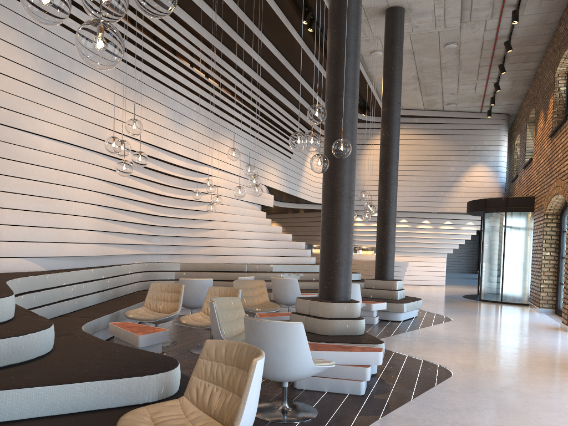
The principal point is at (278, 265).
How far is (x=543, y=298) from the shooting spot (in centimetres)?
1098

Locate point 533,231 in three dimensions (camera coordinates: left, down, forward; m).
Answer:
(-6.39, -0.87, 12.23)

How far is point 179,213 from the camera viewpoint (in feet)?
31.4

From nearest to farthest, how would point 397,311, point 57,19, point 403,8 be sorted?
point 57,19, point 397,311, point 403,8

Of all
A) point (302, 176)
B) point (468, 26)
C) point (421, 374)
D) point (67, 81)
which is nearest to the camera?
point (421, 374)

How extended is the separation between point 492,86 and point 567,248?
24.7ft

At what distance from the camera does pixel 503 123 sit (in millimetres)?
16868

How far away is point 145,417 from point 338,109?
13.3 ft

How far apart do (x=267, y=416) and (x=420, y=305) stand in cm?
655

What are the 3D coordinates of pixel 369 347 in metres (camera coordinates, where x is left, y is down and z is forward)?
(-0.87, 0.78, 4.65)

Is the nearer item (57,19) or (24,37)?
(57,19)

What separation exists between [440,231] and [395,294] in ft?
32.6

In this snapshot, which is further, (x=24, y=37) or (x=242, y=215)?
(x=242, y=215)

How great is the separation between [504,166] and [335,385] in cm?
1527

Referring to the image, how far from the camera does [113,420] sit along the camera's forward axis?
2.52 meters

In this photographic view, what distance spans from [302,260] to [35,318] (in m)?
8.42

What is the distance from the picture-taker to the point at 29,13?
1721 mm

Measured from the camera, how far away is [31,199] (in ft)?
18.7

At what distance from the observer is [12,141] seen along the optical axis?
17.8ft

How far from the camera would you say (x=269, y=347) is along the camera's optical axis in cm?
355

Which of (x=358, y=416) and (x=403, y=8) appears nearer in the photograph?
(x=358, y=416)

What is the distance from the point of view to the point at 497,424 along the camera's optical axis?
12.2 feet

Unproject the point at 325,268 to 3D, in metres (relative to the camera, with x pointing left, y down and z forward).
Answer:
(-0.53, 0.03, 5.52)
